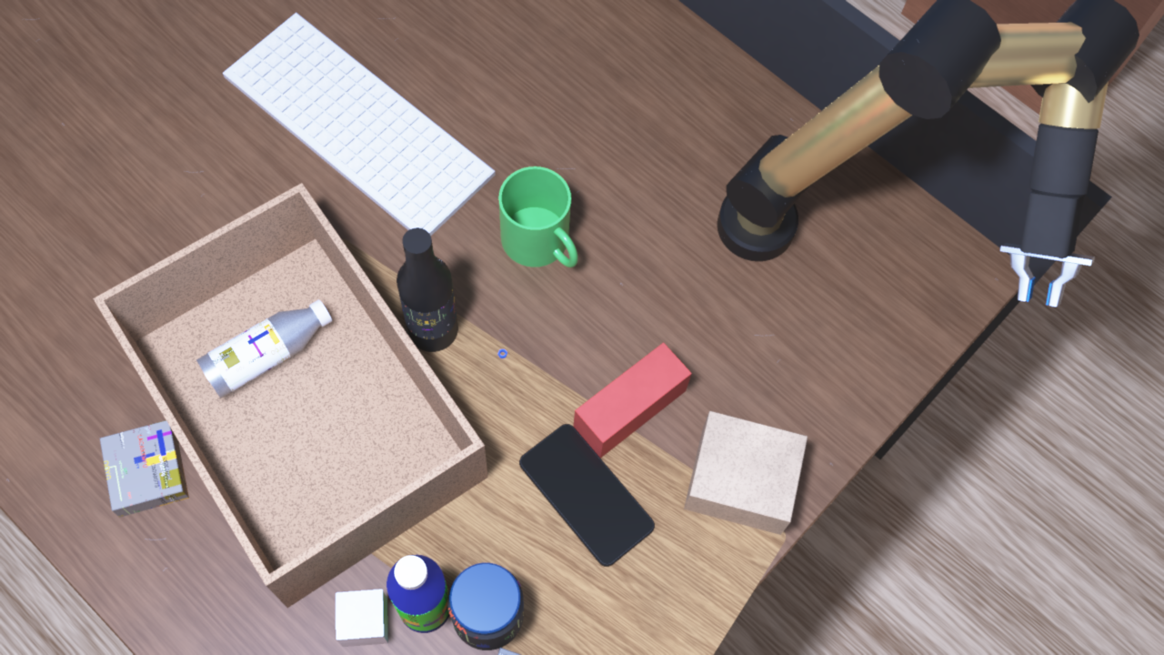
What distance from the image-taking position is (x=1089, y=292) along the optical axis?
2.392 meters

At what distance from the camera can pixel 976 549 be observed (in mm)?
2184

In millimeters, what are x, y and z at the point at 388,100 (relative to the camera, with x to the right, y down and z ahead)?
(-248, -291, 1586)

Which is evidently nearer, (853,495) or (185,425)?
(185,425)

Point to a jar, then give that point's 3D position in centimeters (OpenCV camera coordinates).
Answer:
[486, 606], at (-9.7, 28.3, 125.6)

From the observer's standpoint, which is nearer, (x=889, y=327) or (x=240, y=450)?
(x=240, y=450)

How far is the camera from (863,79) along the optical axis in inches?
46.79

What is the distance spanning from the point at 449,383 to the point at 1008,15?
5.034 ft

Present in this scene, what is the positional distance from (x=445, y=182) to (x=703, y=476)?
0.494m

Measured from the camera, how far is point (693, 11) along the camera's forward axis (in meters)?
1.679

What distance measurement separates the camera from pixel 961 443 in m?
2.260

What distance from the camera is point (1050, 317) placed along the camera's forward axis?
2368mm

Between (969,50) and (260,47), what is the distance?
93.5 cm

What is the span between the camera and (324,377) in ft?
4.754

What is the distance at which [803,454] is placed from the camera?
1.375 metres

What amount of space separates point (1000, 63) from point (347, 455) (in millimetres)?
807

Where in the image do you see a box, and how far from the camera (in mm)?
(746, 473), 1364 mm

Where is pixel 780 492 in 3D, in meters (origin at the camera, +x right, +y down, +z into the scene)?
(0.218, 0.181, 1.357)

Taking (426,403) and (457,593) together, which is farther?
(426,403)
